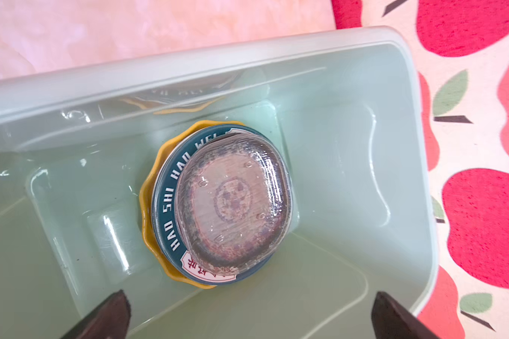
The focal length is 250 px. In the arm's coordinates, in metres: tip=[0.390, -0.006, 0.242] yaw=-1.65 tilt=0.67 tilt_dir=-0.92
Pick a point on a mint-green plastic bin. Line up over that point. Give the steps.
Mint-green plastic bin: pixel (168, 68)
Spot straight below the gripper: (149, 204)
Offset right in the picture ≈ -0.017 m (as if seen from straight overhead; perspective puts the point's pixel right of the landing spot)
Offset up in the picture ≈ 0.091 m
Picture right, in the arm's axes = (cos(yaw), sin(yaw)) = (cos(-1.65), sin(-1.65)) = (-0.079, -0.997)
Picture up, in the arm's axes = (-sin(yaw), cos(yaw)) = (0.997, -0.079)
Move = offset right × picture right + offset up × picture up = -0.017 × (-0.079, -0.997) + 0.091 × (0.997, -0.079) = (0.092, 0.010) m
Goal = tip + move = (0.390, -0.006) + (0.092, 0.010) = (0.482, 0.004) m
Length of the move = √(0.092² + 0.010²) = 0.093 m
Already lined up (within 0.02 m)? 0.093 ≥ 0.02, so no
